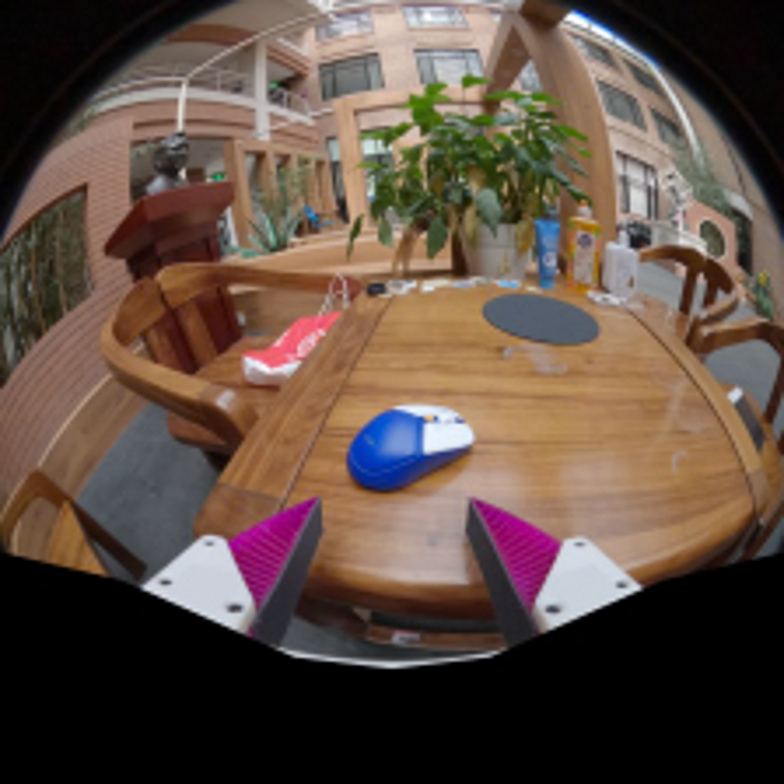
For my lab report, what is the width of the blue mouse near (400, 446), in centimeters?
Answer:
5.6 centimeters
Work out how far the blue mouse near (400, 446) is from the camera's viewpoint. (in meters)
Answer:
0.229 meters
